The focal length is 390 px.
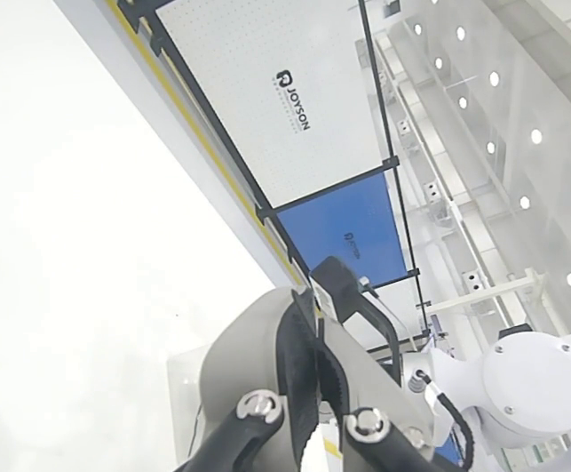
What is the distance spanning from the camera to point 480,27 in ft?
14.96

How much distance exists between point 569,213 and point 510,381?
4284mm

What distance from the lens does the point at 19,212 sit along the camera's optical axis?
246 millimetres

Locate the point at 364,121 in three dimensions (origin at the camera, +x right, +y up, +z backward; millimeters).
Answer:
(348, 469, -1769)

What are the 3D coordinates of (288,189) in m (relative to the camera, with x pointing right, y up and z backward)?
(0.022, 0.203, -1.972)

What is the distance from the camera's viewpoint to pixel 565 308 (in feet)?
12.70

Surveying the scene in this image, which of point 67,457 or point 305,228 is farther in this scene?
point 305,228

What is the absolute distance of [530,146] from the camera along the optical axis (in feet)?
13.48

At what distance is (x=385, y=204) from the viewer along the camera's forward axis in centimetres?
209.4

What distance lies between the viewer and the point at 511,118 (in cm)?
428.4

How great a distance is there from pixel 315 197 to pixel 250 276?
1.46m

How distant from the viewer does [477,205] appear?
15.617ft

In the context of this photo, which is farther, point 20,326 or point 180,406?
point 180,406

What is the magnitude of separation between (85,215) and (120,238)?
3.6cm

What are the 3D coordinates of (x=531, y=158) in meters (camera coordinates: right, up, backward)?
(2.555, 0.757, -4.109)

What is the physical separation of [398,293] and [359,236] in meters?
0.74

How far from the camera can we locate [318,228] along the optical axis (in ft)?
7.09

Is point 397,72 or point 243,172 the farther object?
point 397,72

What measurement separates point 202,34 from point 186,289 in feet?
4.44

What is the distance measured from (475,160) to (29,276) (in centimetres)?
544.7

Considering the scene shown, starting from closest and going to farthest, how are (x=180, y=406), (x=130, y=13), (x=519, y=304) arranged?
(x=180, y=406), (x=130, y=13), (x=519, y=304)

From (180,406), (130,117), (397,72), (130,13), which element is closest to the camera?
(180,406)

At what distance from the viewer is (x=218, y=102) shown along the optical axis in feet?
5.51
